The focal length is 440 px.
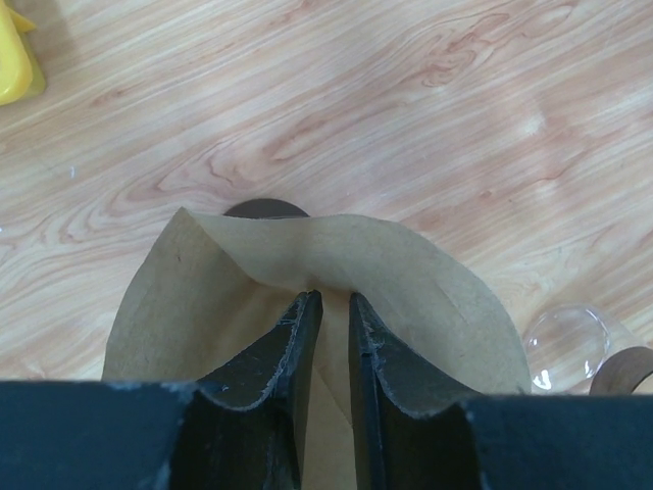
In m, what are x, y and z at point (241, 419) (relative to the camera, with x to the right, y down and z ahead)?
(-0.008, 0.017, 0.042)

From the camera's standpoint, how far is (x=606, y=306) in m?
0.373

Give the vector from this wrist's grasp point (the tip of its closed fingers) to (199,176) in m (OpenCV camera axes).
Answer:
(-0.092, -0.068, 0.169)

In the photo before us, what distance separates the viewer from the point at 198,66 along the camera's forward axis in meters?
0.307

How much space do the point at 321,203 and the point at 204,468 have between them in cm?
30.3

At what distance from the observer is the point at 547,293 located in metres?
0.365

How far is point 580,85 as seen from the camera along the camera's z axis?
1.118ft

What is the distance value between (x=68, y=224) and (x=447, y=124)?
285 millimetres

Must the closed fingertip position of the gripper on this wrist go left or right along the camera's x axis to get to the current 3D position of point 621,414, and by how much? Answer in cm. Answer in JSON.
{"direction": "right", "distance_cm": 2.1}

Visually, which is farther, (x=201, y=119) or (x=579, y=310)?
(x=579, y=310)

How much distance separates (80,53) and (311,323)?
0.928ft

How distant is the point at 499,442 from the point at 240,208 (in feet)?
0.992

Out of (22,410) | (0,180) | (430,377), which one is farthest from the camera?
(0,180)

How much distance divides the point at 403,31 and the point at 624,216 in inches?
9.39

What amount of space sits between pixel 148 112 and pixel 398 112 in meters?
0.178

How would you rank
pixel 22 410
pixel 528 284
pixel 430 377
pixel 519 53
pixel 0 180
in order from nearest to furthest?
pixel 22 410 → pixel 430 377 → pixel 0 180 → pixel 519 53 → pixel 528 284

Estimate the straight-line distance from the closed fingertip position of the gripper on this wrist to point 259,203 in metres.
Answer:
0.187

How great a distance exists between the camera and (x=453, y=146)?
336mm

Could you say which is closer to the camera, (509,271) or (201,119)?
(201,119)

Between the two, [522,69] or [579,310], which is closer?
[522,69]

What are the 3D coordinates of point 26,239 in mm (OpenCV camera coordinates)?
(-211, -4, 311)

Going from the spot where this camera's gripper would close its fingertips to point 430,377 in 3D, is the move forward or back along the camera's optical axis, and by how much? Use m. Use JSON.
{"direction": "back", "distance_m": 0.070}

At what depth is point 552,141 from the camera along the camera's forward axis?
13.59 inches

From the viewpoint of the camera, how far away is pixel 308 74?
1.038ft

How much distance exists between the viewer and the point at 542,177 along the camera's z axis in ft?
1.144

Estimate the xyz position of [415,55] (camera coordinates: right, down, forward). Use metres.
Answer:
(0.066, -0.139, 0.323)

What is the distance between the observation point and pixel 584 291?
1.209 feet
